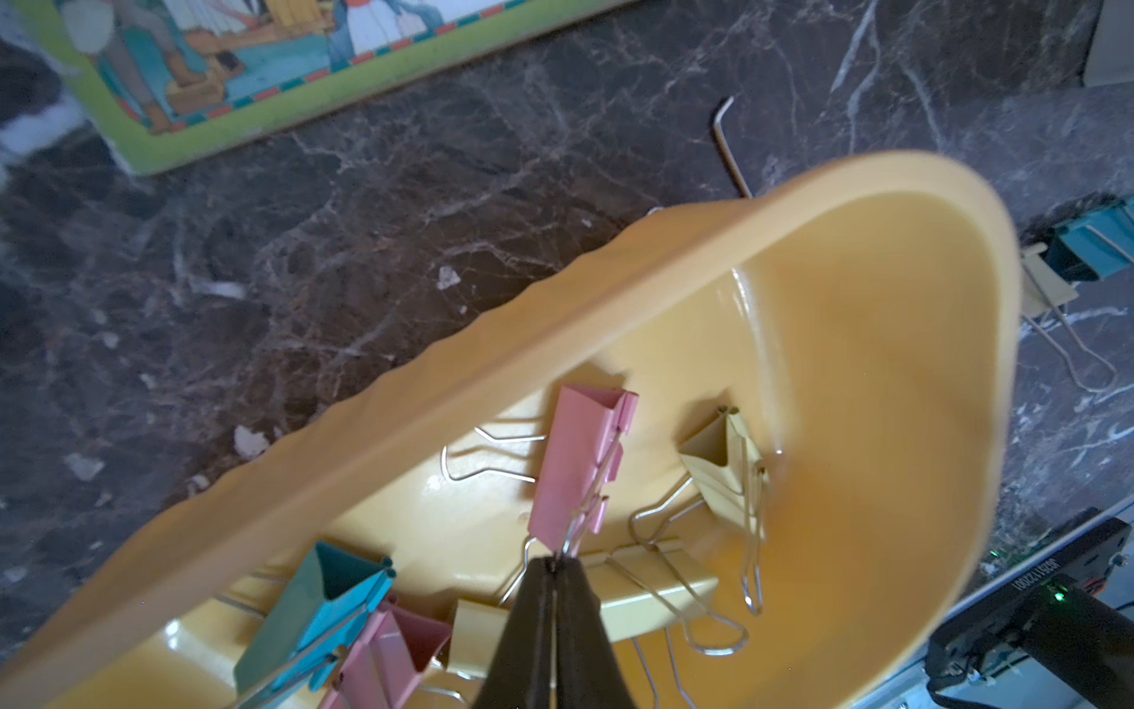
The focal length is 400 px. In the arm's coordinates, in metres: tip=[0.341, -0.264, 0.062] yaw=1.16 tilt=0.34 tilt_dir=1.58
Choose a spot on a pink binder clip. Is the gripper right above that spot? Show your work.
Pink binder clip: pixel (576, 465)
Going straight down, the gripper lands at: (513, 468)
Gap right in the picture ≈ 0.015 m
Gap up in the picture ≈ 0.010 m
Picture right, in the arm's axes = (cos(yaw), sin(yaw)) = (cos(1.16), sin(1.16)) = (0.399, 0.917)
Picture up, in the arm's axes = (-sin(yaw), cos(yaw)) = (-0.917, 0.399)
Move = gap right · picture right + gap up · picture up = 0.015 · (0.399, 0.917) + 0.010 · (-0.917, 0.399) = (-0.003, 0.018) m
New position = tip + move = (0.341, -0.264) + (-0.003, 0.018) = (0.338, -0.246) m
Distance to move = √((-0.003)² + 0.018²) = 0.018 m
Lined up (within 0.02 m)? 0.018 < 0.02, so yes
